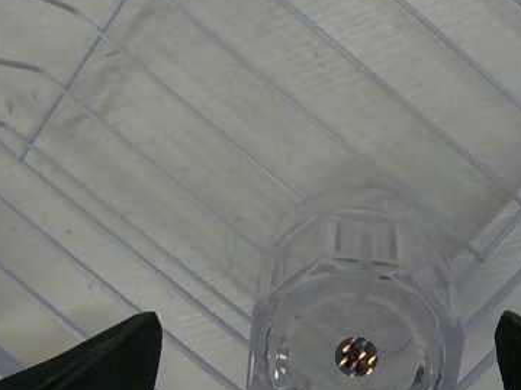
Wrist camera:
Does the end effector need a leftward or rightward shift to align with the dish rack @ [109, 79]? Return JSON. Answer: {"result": "left"}
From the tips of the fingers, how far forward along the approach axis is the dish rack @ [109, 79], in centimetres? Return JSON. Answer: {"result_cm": 15.1}
